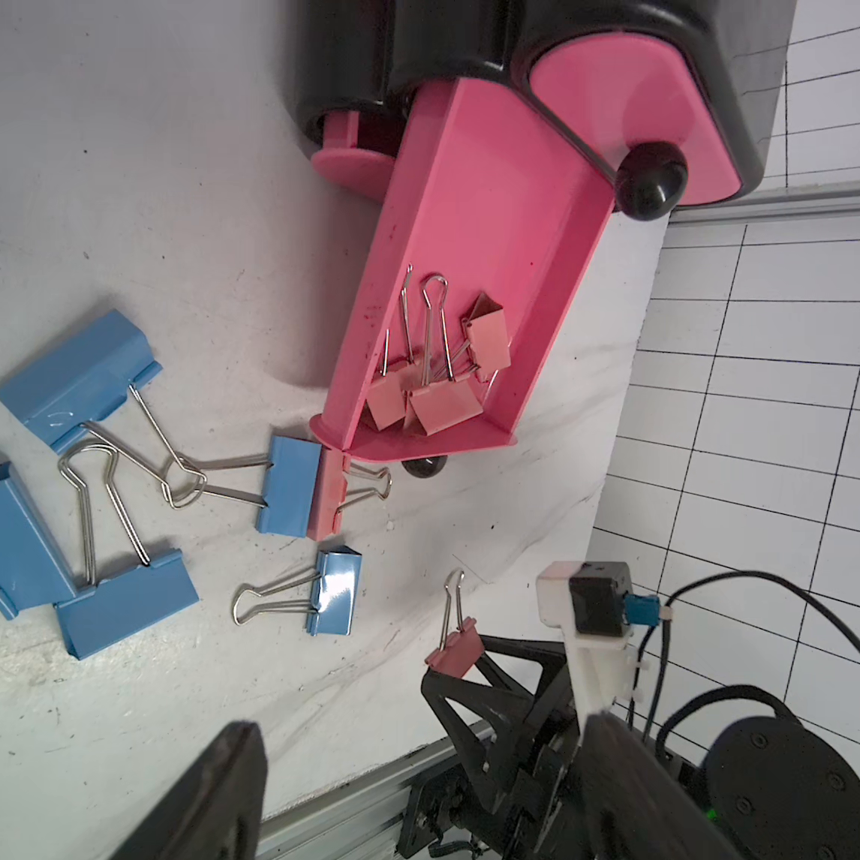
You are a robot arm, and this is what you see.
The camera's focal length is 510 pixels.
To help a person at the camera spot the boxy blue clip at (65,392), should I tell them it's left or right of the black knob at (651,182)?
Answer: left
If a printer prints this photo starting from its bottom edge, which of the boxy blue clip or the black knob gets printed first?
Answer: the boxy blue clip
Which edge should a side-to-side scan start from, right or left, if the boxy blue clip is meant to come after the black knob?
Answer: right
